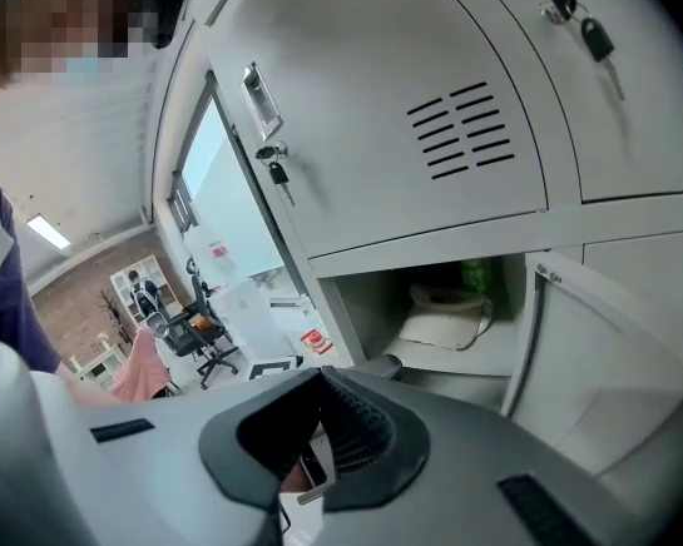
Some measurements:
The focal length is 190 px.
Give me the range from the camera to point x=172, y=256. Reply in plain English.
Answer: Somewhere near 274.4 centimeters.
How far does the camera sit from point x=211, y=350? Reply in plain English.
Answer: Roughly 184.8 centimeters.
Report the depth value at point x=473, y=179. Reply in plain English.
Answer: 12.2 centimeters, roughly.
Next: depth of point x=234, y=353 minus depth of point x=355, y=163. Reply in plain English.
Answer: It's 168.2 centimeters deeper.
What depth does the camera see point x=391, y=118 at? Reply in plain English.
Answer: It's roughly 12.8 centimeters from the lens.
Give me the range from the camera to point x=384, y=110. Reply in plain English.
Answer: It's roughly 12.8 centimeters from the lens.
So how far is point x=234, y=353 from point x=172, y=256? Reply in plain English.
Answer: Just about 249.2 centimeters.
